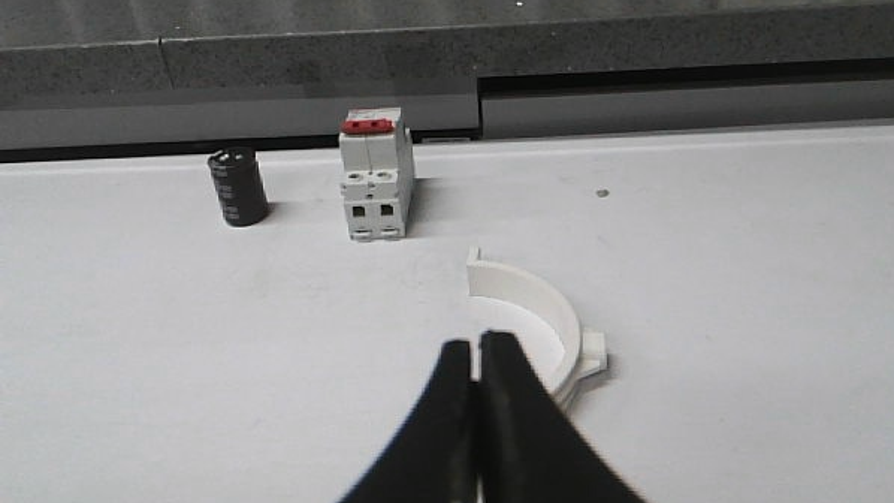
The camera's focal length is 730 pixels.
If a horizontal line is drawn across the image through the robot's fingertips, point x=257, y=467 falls below it.
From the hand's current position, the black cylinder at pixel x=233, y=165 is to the left.
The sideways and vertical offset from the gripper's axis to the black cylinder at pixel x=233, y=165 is 15.7 cm to the left and 7.7 cm down.
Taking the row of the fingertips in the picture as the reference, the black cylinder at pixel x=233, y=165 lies above it.
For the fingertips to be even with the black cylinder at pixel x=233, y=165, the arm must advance 34.5 cm.
